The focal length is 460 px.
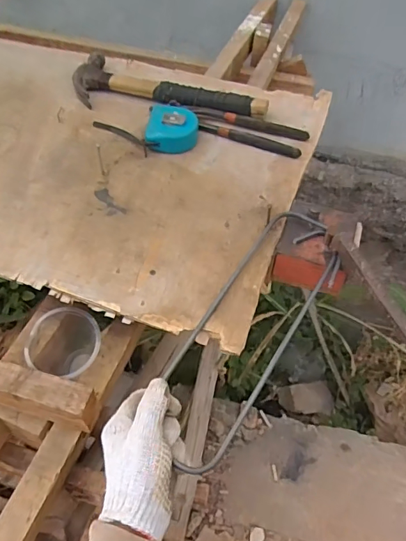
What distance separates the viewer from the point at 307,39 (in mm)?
1314

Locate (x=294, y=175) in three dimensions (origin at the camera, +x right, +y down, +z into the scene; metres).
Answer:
(0.134, -0.140, 0.675)

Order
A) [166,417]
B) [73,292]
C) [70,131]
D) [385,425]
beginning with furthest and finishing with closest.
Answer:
1. [385,425]
2. [70,131]
3. [73,292]
4. [166,417]

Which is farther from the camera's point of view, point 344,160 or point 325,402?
point 325,402

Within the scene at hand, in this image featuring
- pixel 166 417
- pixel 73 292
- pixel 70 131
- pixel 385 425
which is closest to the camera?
pixel 166 417

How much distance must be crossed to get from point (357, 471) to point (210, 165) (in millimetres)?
1141

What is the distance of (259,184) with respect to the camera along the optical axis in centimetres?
66.5

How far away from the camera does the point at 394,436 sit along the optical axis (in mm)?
1827

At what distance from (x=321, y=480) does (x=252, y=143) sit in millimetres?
1093

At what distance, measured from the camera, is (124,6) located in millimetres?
1410

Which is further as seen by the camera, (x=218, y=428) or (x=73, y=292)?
(x=218, y=428)

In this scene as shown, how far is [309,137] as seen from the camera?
28.23 inches

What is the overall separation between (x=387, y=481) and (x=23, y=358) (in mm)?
1245

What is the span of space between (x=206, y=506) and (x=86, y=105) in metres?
1.115

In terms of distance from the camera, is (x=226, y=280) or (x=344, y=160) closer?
(x=226, y=280)

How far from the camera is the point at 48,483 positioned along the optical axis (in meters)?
0.482

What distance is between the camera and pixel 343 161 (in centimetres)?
157.9

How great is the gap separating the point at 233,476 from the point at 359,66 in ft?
4.133

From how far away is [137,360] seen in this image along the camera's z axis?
2.884ft

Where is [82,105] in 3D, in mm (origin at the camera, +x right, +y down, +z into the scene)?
(-203, -278, 764)

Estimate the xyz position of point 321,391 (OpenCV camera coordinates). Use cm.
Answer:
(50.7, 52.1, 199.1)

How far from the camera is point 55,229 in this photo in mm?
609

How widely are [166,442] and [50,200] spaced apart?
0.375 meters
